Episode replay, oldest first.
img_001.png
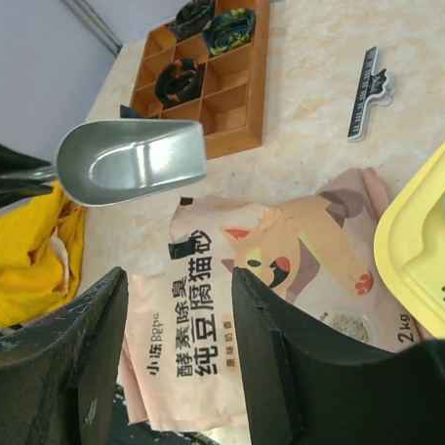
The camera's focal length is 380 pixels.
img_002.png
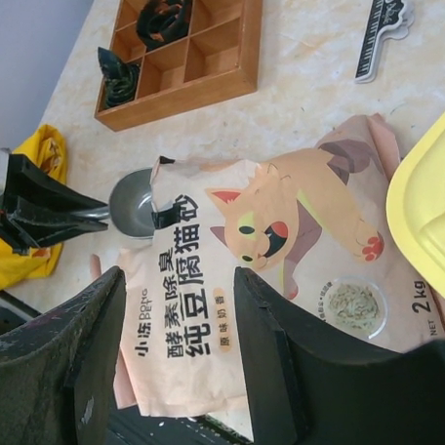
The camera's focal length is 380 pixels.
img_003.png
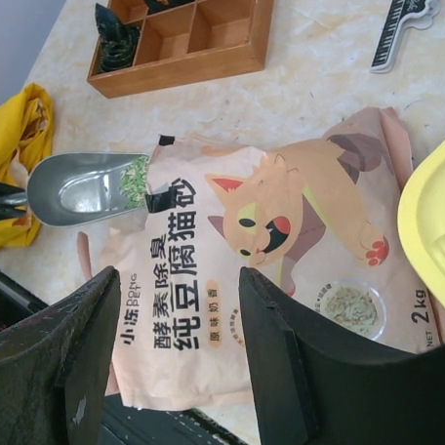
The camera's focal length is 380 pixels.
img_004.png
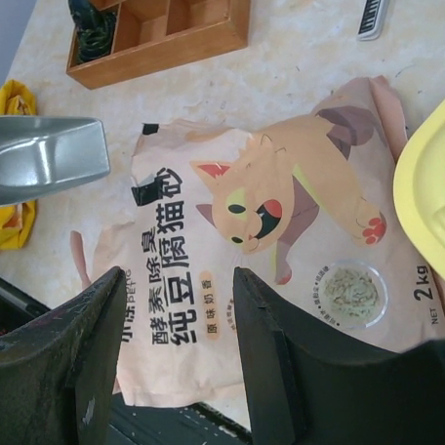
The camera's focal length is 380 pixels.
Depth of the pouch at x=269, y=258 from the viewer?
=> Roughly 30.1cm.
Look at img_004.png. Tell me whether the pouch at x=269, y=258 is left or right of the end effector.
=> Going by the photo, right.
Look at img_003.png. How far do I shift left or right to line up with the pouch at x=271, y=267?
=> I'd say 6.9cm to the right.
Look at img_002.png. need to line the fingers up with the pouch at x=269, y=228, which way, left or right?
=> Right.
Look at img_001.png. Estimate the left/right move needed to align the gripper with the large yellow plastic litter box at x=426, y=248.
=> 18.8cm to the right.
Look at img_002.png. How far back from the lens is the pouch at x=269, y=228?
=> It's about 33.0cm away.
